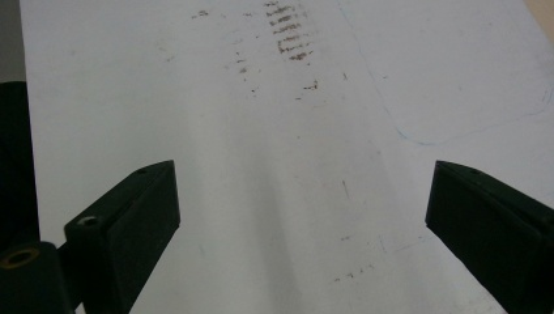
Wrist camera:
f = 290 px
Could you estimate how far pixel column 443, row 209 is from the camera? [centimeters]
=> 9.0
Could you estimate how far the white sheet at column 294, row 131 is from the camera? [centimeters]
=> 24.9
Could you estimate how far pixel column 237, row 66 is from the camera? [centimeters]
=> 26.3
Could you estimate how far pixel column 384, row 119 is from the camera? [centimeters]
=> 25.8
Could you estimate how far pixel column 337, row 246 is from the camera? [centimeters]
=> 22.5
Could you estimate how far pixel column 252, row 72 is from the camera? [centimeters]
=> 26.2
